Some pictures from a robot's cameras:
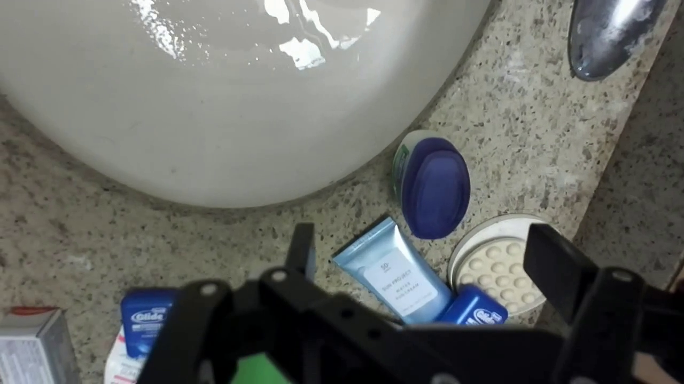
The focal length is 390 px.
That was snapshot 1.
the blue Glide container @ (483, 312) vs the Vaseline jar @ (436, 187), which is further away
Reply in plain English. That would be the blue Glide container.
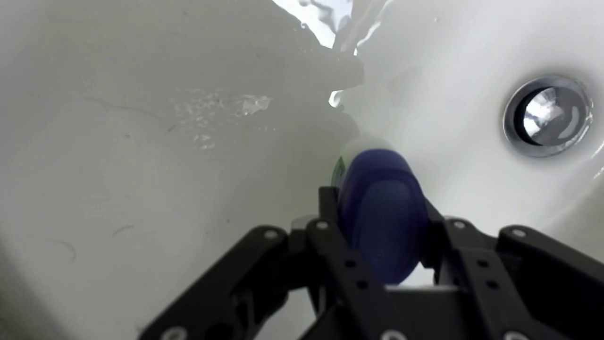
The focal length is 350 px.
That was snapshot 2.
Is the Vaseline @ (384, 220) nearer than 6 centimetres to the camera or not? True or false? false
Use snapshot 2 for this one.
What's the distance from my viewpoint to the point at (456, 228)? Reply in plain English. Around 12.4 centimetres.
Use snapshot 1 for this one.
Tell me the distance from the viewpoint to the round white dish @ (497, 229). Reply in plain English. Depth: 26.9 centimetres.
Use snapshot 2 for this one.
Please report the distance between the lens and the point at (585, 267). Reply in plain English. About 10.2 centimetres.
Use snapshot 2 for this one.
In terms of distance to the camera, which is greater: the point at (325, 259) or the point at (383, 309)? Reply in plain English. the point at (325, 259)
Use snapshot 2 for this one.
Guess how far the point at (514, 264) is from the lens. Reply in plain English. Looks like 11.5 centimetres.
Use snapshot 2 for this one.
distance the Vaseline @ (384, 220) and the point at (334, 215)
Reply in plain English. That's roughly 2.0 centimetres.
